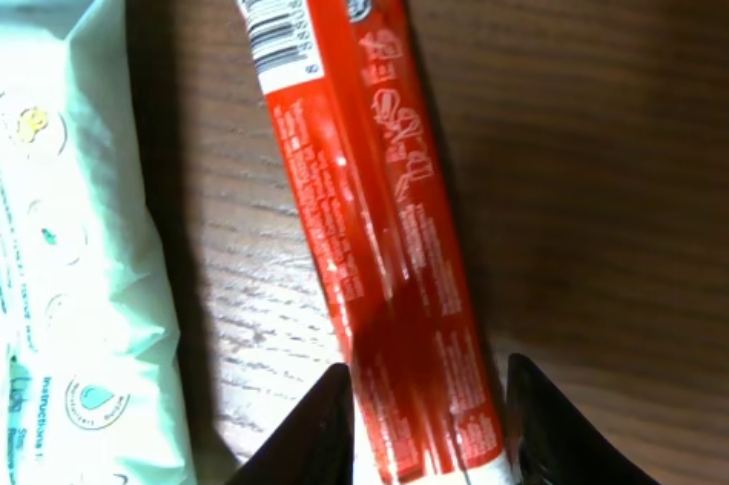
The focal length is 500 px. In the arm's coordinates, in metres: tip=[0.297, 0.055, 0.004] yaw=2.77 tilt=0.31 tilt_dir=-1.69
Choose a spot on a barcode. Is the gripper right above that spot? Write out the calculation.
Barcode: pixel (272, 0)
Where the gripper would land: (419, 386)
Error right in the picture ~ -0.028 m
Error up in the picture ~ 0.075 m
Picture right, in the arm's axes = (cos(yaw), sin(yaw)) = (cos(2.77), sin(2.77)) = (-0.932, 0.363)
Picture up, in the arm's axes = (-sin(yaw), cos(yaw)) = (-0.363, -0.932)
Move = error right * picture right + error up * picture up = -0.028 * (-0.932, 0.363) + 0.075 * (-0.363, -0.932) = (-0.001, -0.080) m
New position = tip + move = (0.297, 0.055) + (-0.001, -0.080) = (0.296, -0.025) m
Distance to move = sqrt((-0.001)**2 + (-0.080)**2) = 0.080 m
Lined up (within 0.02 m)? 0.080 >= 0.02, so no
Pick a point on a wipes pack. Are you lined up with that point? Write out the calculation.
Wipes pack: pixel (39, 255)
Where the gripper would land: (419, 386)
Error right in the picture ~ -0.070 m
Error up in the picture ~ 0.028 m
Picture right, in the arm's axes = (cos(yaw), sin(yaw)) = (cos(2.77), sin(2.77)) = (-0.932, 0.363)
Picture up, in the arm's axes = (-sin(yaw), cos(yaw)) = (-0.363, -0.932)
Move = error right * picture right + error up * picture up = -0.070 * (-0.932, 0.363) + 0.028 * (-0.363, -0.932) = (0.055, -0.052) m
New position = tip + move = (0.297, 0.055) + (0.055, -0.052) = (0.352, 0.003) m
Distance to move = sqrt(0.055**2 + (-0.052)**2) = 0.076 m
Lined up (within 0.02 m)? 0.076 >= 0.02, so no
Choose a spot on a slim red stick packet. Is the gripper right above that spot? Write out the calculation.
Slim red stick packet: pixel (369, 177)
Where the gripper would land: (419, 386)
Error right in the picture ~ -0.010 m
Error up in the picture ~ 0.042 m
Picture right, in the arm's axes = (cos(yaw), sin(yaw)) = (cos(2.77), sin(2.77)) = (-0.932, 0.363)
Picture up, in the arm's axes = (-sin(yaw), cos(yaw)) = (-0.363, -0.932)
Move = error right * picture right + error up * picture up = -0.010 * (-0.932, 0.363) + 0.042 * (-0.363, -0.932) = (-0.006, -0.043) m
New position = tip + move = (0.297, 0.055) + (-0.006, -0.043) = (0.291, 0.012) m
Distance to move = sqrt((-0.006)**2 + (-0.043)**2) = 0.043 m
Lined up (within 0.02 m)? 0.043 >= 0.02, so no
